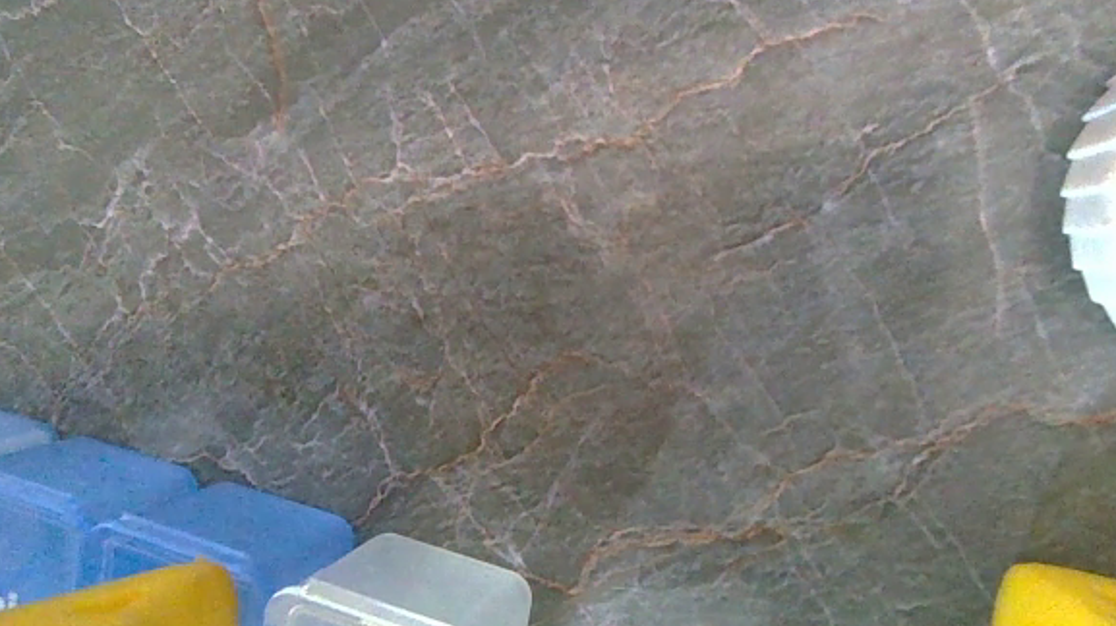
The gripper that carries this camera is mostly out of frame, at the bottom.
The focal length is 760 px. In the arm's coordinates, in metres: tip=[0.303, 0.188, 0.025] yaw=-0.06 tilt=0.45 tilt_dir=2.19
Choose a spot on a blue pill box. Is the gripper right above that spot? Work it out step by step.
Blue pill box: at (53, 491)
Going straight down, the gripper lands at: (642, 563)
Gap right in the picture ≈ -0.077 m
Gap up in the picture ≈ 0.010 m
Picture right, in the arm's axes = (cos(yaw), sin(yaw)) = (cos(-0.06), sin(-0.06)) = (0.998, -0.060)
Picture up, in the arm's axes = (-sin(yaw), cos(yaw)) = (0.060, 0.998)
Move = gap right × picture right + gap up × picture up = -0.077 × (0.998, -0.060) + 0.010 × (0.060, 0.998) = (-0.076, 0.015) m
Goal = tip + move = (0.303, 0.188) + (-0.076, 0.015) = (0.227, 0.203) m
Distance to move = √((-0.076)² + 0.015²) = 0.077 m
Lined up (within 0.02 m)? 0.077 ≥ 0.02, so no
